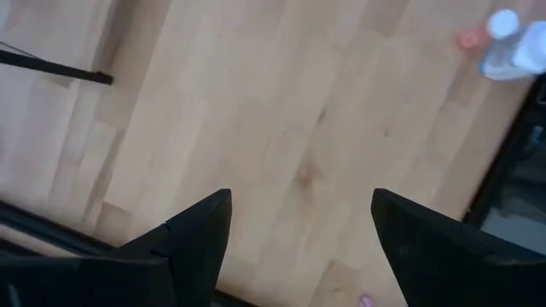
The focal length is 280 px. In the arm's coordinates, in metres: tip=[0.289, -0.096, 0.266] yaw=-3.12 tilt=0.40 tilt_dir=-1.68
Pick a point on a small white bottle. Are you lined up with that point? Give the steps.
Small white bottle: pixel (514, 60)
Going straight down, the gripper lands at: (272, 179)
Gap right in the image: about 0.263 m
Gap up in the image: about 0.131 m
Image right, in the arm's axes = (cos(yaw), sin(yaw)) = (cos(-3.12), sin(-3.12)) = (-1.000, -0.022)
Image up, in the arm's axes = (-sin(yaw), cos(yaw)) = (0.022, -1.000)
Move = gap right * image right + gap up * image up = 0.263 * (-1.000, -0.022) + 0.131 * (0.022, -1.000) = (-0.260, -0.137) m
Goal = tip + move = (0.289, -0.096) + (-0.260, -0.137) = (0.029, -0.233) m
Length of the move = sqrt((-0.260)^2 + (-0.137)^2) = 0.294 m
Lined up (within 0.02 m)? 0.294 >= 0.02, so no
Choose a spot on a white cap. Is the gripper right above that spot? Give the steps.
White cap: pixel (503, 22)
Going straight down, the gripper lands at: (272, 179)
Gap right in the image: about 0.243 m
Gap up in the image: about 0.169 m
Image right, in the arm's axes = (cos(yaw), sin(yaw)) = (cos(-3.12), sin(-3.12)) = (-1.000, -0.022)
Image up, in the arm's axes = (-sin(yaw), cos(yaw)) = (0.022, -1.000)
Move = gap right * image right + gap up * image up = 0.243 * (-1.000, -0.022) + 0.169 * (0.022, -1.000) = (-0.239, -0.174) m
Goal = tip + move = (0.289, -0.096) + (-0.239, -0.174) = (0.050, -0.270) m
Length of the move = sqrt((-0.239)^2 + (-0.174)^2) = 0.296 m
Lined up (within 0.02 m)? 0.296 >= 0.02, so no
